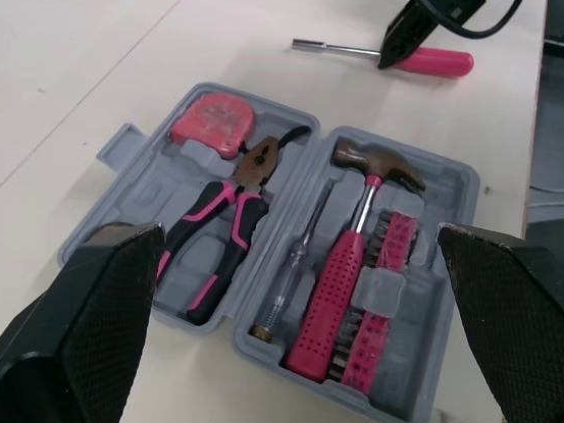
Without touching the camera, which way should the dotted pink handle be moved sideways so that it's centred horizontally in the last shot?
left

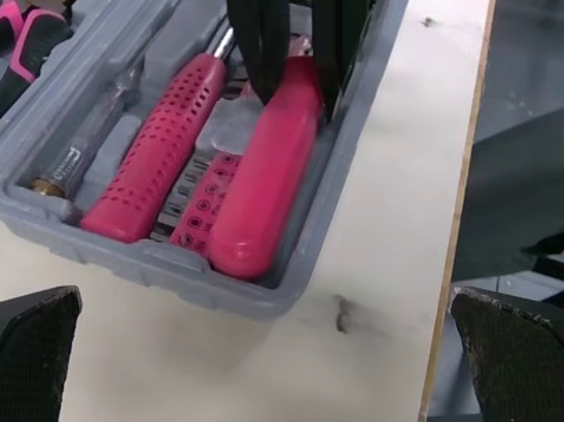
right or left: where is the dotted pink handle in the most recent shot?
left

